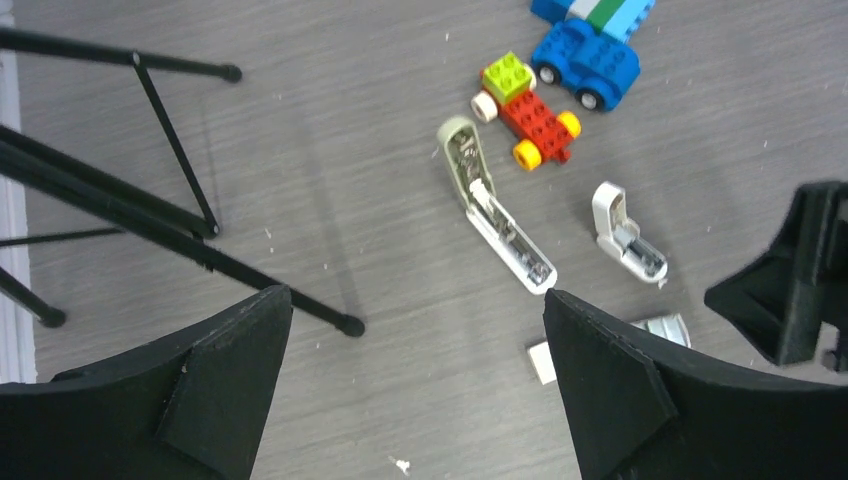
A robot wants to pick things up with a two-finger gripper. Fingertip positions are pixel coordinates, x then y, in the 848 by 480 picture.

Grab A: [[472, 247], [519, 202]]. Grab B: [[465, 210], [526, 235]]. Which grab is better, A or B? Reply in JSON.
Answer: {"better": "A", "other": "too_narrow"}

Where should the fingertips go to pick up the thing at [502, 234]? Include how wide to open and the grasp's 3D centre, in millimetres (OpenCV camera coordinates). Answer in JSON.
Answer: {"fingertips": [[477, 240], [516, 209]], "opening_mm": 45, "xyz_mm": [67, -15, 393]}

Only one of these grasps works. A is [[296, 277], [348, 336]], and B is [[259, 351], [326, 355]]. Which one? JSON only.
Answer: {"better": "A", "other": "misses"}

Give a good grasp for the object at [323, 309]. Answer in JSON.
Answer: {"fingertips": [[320, 337], [333, 282]]}

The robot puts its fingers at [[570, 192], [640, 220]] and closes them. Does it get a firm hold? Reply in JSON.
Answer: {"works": true}

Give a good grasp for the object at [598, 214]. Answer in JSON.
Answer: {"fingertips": [[574, 173], [660, 241]]}

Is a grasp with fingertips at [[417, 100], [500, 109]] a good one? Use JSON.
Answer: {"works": false, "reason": "finger_hits_object"}

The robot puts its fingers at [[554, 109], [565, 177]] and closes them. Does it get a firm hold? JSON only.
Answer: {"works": true}

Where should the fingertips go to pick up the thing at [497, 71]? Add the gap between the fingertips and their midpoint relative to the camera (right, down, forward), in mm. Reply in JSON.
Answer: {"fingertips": [[505, 137], [550, 103]], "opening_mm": 55, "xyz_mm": [99, -115, 409]}

